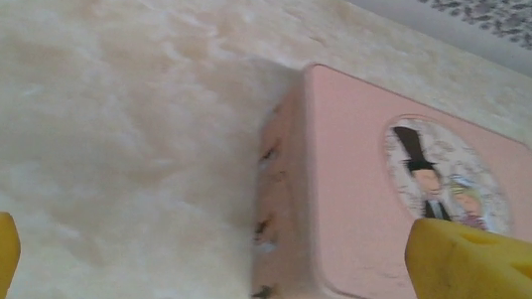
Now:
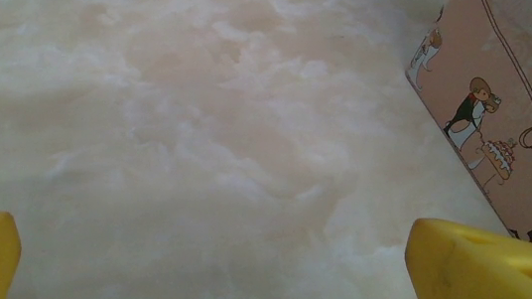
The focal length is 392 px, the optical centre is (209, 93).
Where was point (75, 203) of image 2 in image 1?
[33, 114]
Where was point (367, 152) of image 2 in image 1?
[208, 154]
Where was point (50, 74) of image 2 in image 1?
[47, 33]
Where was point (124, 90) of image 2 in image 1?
[88, 62]
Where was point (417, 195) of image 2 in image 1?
[220, 186]
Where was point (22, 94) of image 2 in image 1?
[26, 39]
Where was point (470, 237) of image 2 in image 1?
on the gripper
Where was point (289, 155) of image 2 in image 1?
[163, 138]
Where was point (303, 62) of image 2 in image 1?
[204, 89]
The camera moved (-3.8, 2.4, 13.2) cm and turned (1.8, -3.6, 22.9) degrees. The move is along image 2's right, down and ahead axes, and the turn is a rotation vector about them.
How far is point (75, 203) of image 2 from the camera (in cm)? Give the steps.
In image 1: (33, 114)
Lens distortion: small
Without the rotation = (33, 114) rotated by (-1.8, 3.6, -22.9) degrees = (84, 186)
Shift in y = 186 − 203 = -17 px
Pixels from centre = 186 − 93 = 93 px
Depth = (focal length × move down − pixels from centre × move ahead) / shift = (392 × 2.4 − 93 × 13.2) / (-17) = (940.8 − 1227.6) / (-17) = -286.8 / (-17) = 16.9 cm
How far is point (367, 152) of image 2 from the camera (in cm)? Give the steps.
In image 1: (208, 154)
Lens distortion: small
Without the rotation = (208, 154) rotated by (-1.8, 3.6, -22.9) degrees = (259, 157)
Shift in x = 259 − 367 = -108 px
Pixels from centre = 259 − 209 = 50 px
Depth = (focal length × move right − pixels from centre × move ahead) / shift = (392 × (-3.8) − 50 × 13.2) / (-108) = (-1489.6 − 660) / (-108) = -2149.6 / (-108) = 19.9 cm
